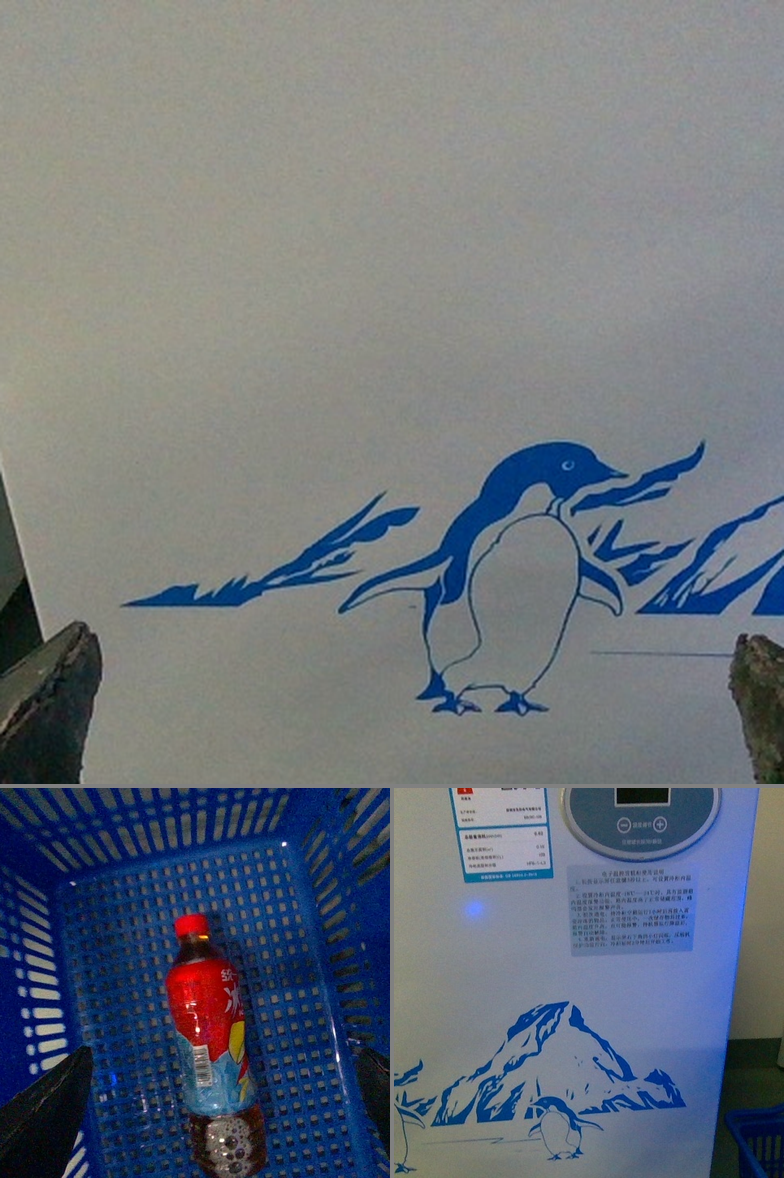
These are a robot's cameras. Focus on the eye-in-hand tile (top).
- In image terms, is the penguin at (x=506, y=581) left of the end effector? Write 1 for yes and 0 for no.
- 0
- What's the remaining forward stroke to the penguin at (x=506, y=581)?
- 6.3 inches.
